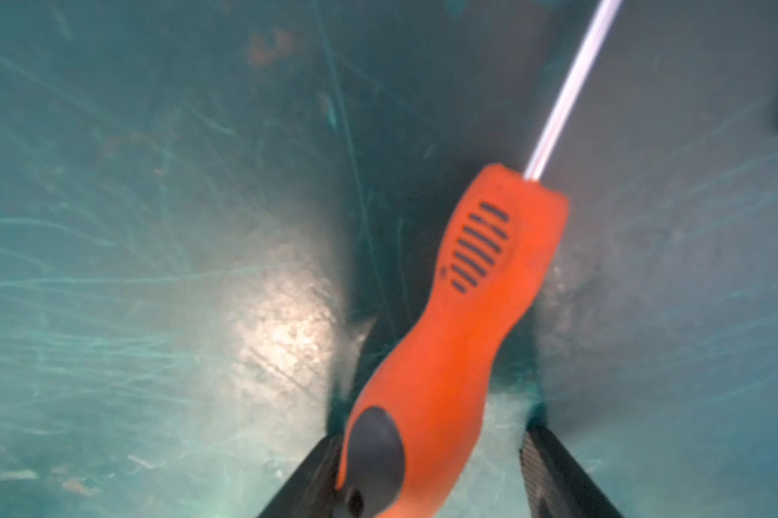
Measured from the fingertips, the screwdriver is 1.6 in away.
